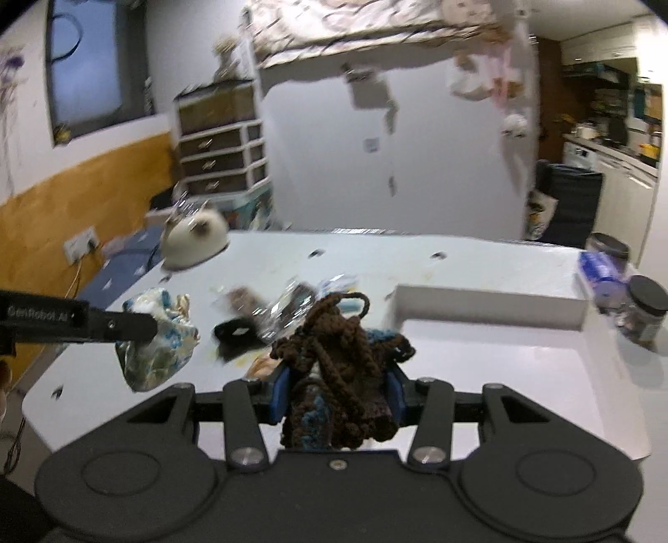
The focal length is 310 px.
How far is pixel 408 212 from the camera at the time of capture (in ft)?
4.286

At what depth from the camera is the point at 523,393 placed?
0.318 metres

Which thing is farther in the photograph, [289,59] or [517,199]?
[517,199]

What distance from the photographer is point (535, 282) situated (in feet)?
1.677

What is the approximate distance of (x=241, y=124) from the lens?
1058 mm

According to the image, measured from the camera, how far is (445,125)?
106.1cm

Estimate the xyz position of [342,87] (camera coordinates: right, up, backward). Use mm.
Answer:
(5, 822, -1073)

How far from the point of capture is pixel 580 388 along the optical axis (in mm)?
302

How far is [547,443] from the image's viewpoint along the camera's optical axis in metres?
0.052

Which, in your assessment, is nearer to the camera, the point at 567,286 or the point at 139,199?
the point at 567,286

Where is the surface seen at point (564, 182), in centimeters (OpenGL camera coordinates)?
(99.0, 47.7, -105.2)

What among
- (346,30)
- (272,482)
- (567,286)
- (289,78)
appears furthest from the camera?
(289,78)

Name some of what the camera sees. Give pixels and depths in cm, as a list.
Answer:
- white table (375, 261): 62.4 cm
- shallow white tray (492, 303): 42.5 cm
- cream cat-shaped plush (194, 239): 66.1 cm
- crumpled blue-and-cream floral fabric pouch (160, 339): 17.4 cm

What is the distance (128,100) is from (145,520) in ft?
5.832

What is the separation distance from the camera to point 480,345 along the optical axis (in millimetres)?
398

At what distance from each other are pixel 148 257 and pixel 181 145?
536mm

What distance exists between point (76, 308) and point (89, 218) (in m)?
1.293

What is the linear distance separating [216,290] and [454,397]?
0.577 meters
